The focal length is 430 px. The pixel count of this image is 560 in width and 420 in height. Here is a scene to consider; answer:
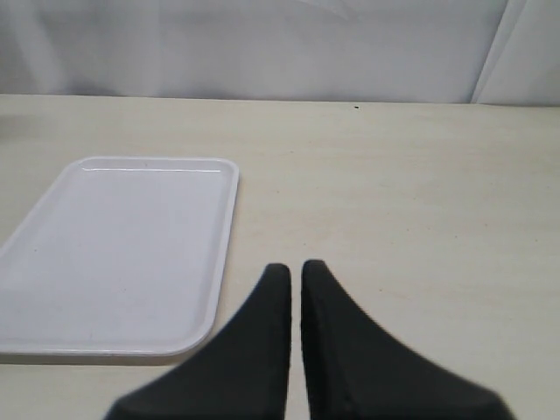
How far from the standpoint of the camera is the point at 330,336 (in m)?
0.077

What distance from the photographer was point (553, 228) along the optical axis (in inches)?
17.83

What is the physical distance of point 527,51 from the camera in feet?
2.126

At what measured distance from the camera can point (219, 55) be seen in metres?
0.685

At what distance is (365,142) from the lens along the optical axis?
0.601 m

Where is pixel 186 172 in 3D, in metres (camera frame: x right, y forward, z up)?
(-0.113, 0.526, 0.025)

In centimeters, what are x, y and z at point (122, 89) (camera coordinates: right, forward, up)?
(-26.4, 73.3, 17.5)

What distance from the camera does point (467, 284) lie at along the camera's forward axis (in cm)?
38.6

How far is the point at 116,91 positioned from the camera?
0.737 meters

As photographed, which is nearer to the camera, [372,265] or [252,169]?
[372,265]

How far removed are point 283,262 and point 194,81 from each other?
0.426 meters

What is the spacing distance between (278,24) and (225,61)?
10.3cm

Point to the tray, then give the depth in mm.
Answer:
[115,254], 409 mm

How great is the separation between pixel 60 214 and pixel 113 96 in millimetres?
327

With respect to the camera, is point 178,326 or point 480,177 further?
point 480,177

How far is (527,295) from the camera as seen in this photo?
0.378 meters

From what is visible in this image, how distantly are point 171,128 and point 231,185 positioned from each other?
18.8 cm

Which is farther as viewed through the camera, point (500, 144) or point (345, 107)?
point (345, 107)
